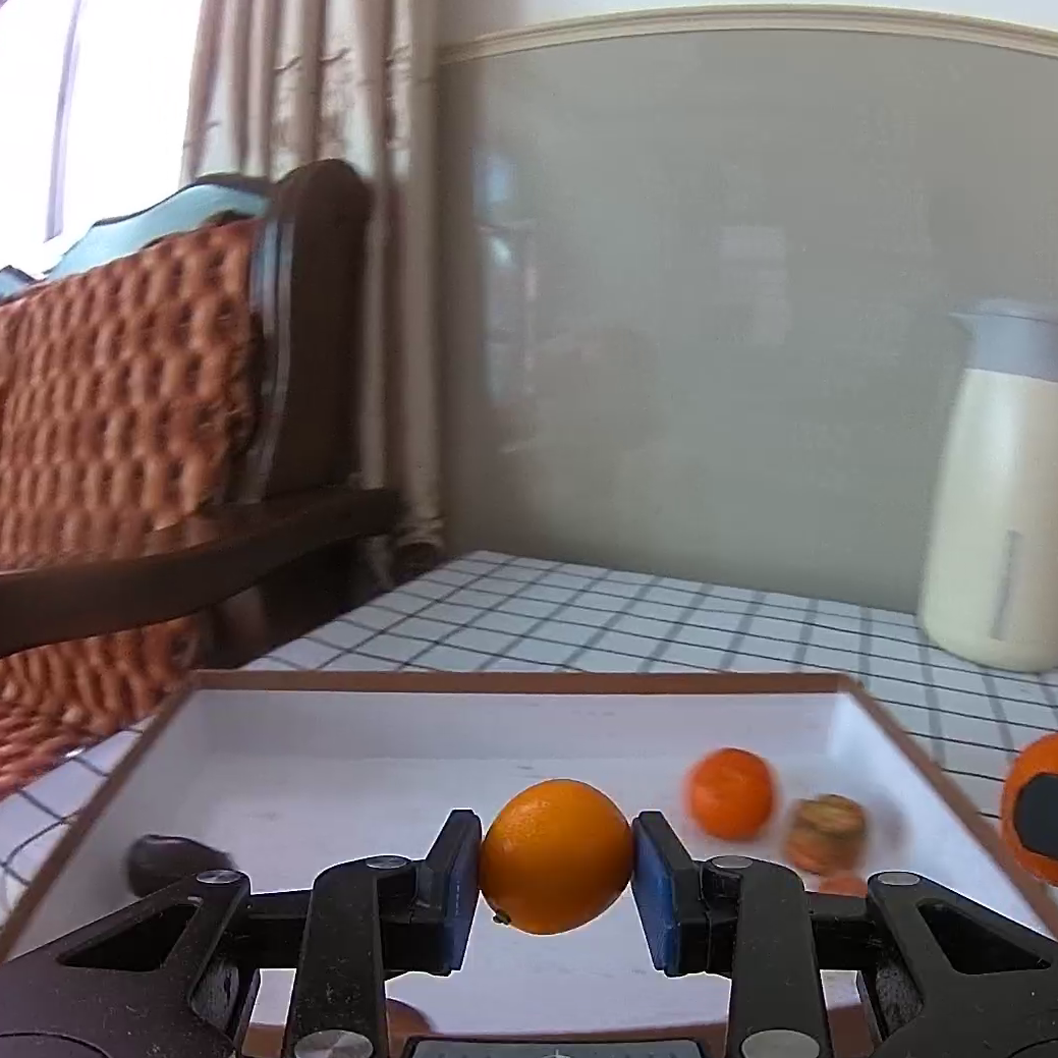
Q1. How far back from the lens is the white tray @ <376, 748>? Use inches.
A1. Roughly 14.1 in from the viewpoint.

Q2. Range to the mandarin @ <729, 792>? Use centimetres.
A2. Close to 29.8 cm.

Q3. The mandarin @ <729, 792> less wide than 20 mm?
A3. no

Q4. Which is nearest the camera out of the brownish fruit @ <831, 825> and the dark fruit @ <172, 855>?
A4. The dark fruit is nearer the lens.

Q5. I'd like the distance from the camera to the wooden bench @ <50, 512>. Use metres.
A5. Estimated at 0.700 m.

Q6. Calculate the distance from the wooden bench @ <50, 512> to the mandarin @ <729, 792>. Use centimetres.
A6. I get 77.7 cm.

